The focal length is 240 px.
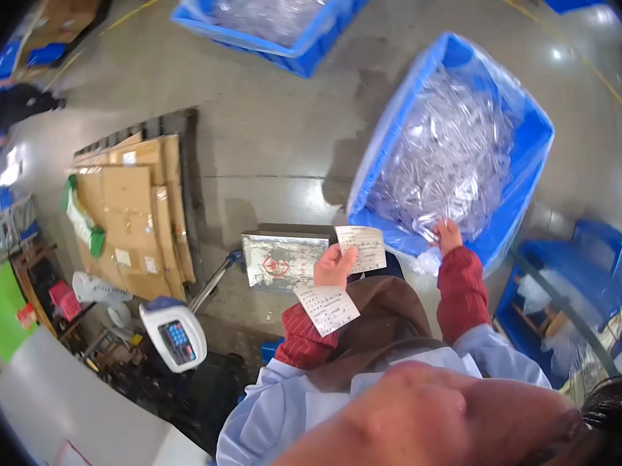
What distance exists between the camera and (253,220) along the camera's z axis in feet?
3.810

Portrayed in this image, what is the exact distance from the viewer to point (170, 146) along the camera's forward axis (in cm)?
90.2

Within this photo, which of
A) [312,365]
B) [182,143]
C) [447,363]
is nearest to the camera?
[447,363]

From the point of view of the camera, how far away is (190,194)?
40.98 inches

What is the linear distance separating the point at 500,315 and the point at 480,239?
3.153ft

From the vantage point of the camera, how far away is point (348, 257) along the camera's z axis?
1.210ft

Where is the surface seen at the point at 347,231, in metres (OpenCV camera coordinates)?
(0.056, -0.003, 0.364)

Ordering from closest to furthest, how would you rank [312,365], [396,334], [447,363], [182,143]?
[447,363] < [312,365] < [396,334] < [182,143]

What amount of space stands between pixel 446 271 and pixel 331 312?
0.281 metres

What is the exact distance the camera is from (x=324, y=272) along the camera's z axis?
367mm

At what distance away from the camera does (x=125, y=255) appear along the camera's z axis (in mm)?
1068

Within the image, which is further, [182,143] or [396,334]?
[182,143]

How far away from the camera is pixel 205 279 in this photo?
1.303 m

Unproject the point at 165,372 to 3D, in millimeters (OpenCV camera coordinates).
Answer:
(-1036, 979, 1239)

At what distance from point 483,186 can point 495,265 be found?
312mm

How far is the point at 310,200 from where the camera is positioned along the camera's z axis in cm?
108.2

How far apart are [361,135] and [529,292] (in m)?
1.207

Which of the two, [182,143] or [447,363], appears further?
[182,143]

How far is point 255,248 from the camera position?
43.47 inches

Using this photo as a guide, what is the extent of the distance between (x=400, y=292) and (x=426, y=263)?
16.7cm

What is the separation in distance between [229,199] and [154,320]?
74.5 cm

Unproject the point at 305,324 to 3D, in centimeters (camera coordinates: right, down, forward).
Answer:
(-0.9, 14.0, 34.5)
